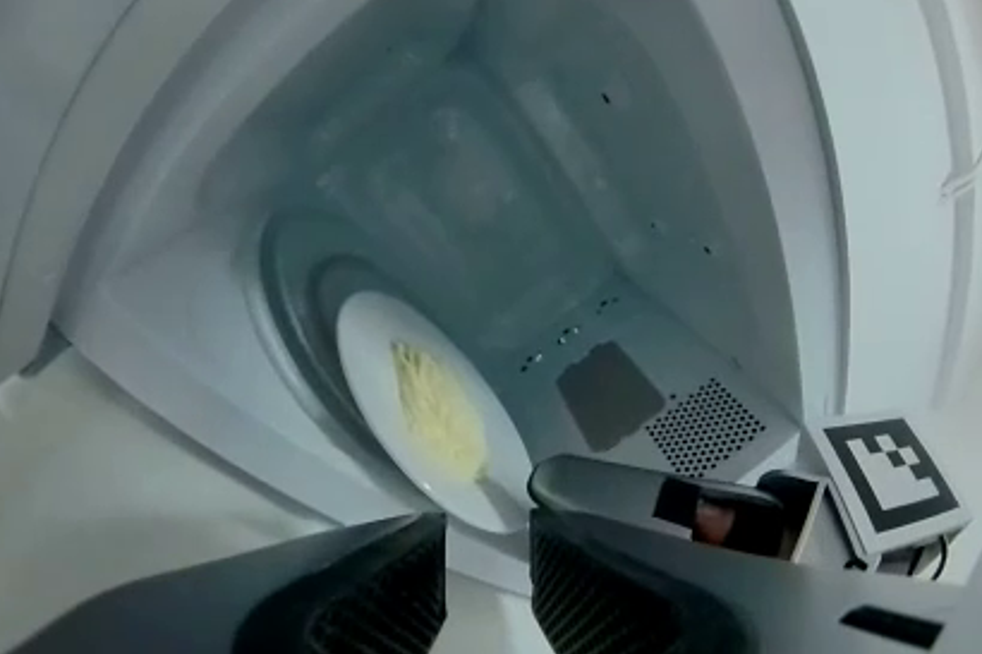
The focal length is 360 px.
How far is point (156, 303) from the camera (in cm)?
10.1
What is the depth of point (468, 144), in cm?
31.1
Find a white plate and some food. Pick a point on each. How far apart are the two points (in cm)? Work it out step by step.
White plate: pixel (372, 322), depth ≈ 18.7 cm
Food: pixel (441, 420), depth ≈ 18.5 cm
Offset in the image plane ≈ 6.3 cm
Depth offset = 18.7 − 18.5 = 0.2 cm
Total distance = √(offset in the image plane² + depth offset²) = √(6.3² + 0.2²) = 6.3 cm
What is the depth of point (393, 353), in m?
0.187
